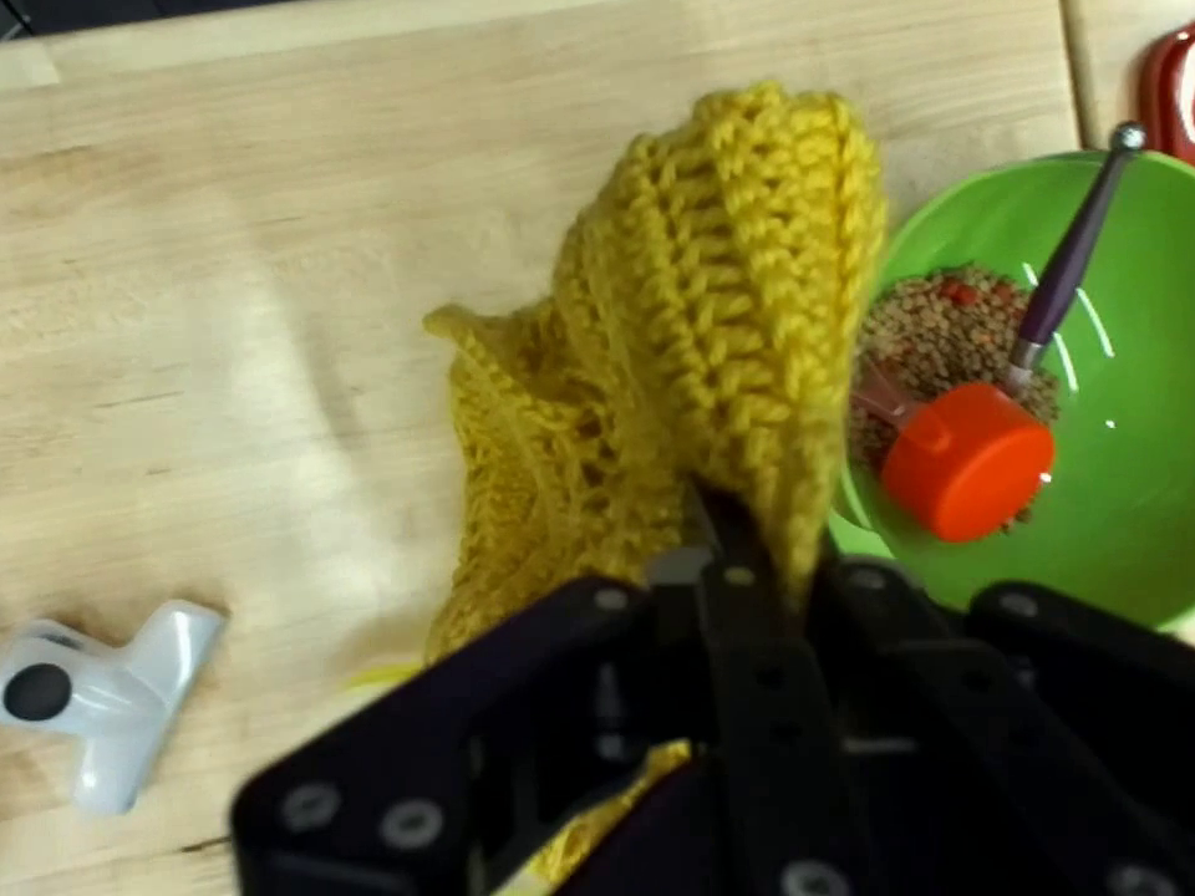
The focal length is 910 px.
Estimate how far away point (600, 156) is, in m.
0.395
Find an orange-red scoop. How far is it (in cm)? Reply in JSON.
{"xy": [970, 459], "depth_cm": 34.8}
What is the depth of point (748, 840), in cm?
7.3
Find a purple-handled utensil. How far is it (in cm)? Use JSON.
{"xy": [1072, 255], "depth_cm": 34.4}
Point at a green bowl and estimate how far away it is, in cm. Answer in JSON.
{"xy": [1174, 361], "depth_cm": 39.0}
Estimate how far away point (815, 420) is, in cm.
14.5
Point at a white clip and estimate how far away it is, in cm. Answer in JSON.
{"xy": [103, 703], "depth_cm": 34.8}
